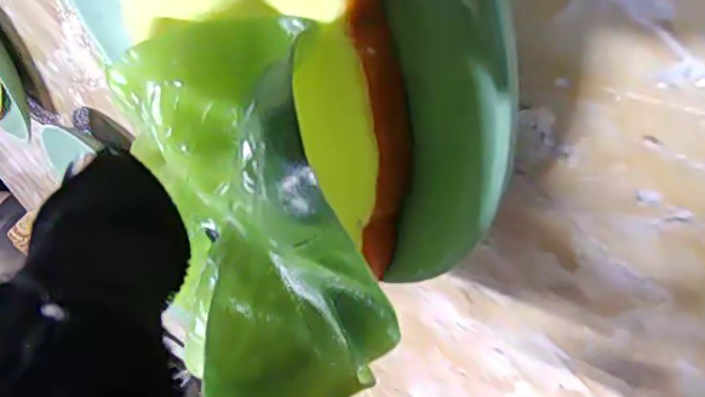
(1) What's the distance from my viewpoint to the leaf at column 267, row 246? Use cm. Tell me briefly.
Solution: Estimated at 12.9 centimetres.
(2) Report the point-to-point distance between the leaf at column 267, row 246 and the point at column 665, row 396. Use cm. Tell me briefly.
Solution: Roughly 12.0 centimetres.
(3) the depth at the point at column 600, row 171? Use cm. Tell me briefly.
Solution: The camera is 14.8 centimetres from the point at column 600, row 171.
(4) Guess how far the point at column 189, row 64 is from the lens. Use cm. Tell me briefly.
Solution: Its depth is about 13.7 centimetres.
